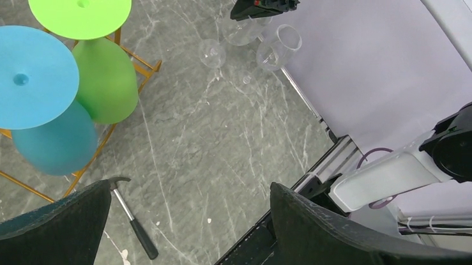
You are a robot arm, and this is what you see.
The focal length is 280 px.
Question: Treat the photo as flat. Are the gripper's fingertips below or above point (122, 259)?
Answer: above

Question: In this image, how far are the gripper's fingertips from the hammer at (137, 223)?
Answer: roughly 38.9 centimeters

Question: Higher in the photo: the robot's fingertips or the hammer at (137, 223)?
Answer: the robot's fingertips

